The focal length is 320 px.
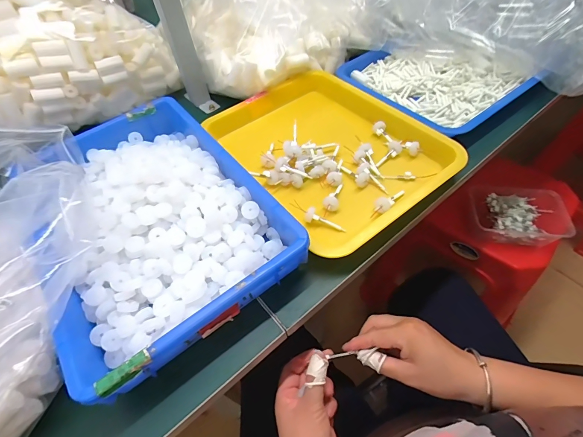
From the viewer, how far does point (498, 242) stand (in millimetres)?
637

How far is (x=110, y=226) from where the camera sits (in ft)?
1.219

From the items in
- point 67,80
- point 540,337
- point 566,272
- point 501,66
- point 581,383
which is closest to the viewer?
point 581,383

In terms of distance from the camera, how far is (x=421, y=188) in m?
0.423

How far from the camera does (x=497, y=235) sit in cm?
63.3

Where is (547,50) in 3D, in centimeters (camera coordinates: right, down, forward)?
(39.1, -25.6, 49.1)

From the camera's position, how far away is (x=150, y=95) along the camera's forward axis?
0.576 metres

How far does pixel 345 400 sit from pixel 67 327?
0.414m

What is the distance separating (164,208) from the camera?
0.387 m

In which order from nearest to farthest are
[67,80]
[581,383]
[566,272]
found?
[581,383] → [67,80] → [566,272]

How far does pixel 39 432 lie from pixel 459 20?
0.789 meters

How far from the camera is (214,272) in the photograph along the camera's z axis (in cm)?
34.0

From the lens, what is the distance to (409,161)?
1.540 feet

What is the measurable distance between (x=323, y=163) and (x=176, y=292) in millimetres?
257

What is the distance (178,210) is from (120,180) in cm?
8.5

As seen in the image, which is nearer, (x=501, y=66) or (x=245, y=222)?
(x=245, y=222)

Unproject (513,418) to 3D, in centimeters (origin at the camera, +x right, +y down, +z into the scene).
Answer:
(18.6, 16.7, 26.9)

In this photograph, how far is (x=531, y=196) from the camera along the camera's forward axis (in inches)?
25.84

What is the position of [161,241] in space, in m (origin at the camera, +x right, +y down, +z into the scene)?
(-0.151, 0.027, 0.374)

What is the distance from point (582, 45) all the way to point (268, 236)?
540mm

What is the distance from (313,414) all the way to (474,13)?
2.127 feet

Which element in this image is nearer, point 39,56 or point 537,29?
point 39,56

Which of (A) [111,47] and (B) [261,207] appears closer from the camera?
(B) [261,207]
